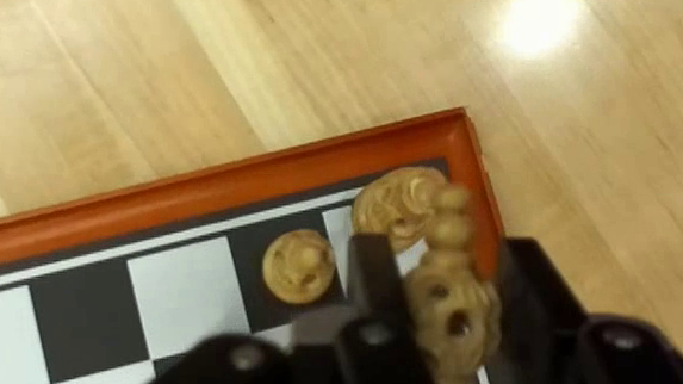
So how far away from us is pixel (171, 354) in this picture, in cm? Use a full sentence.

From where the picture was taken, pixel (171, 354) is about 33.4 cm away.

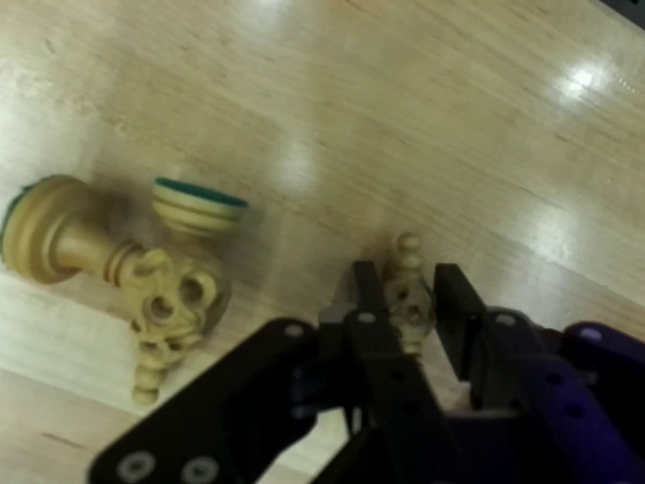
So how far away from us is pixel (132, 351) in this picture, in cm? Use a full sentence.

From where the picture was taken, pixel (132, 351) is about 15.6 cm away.

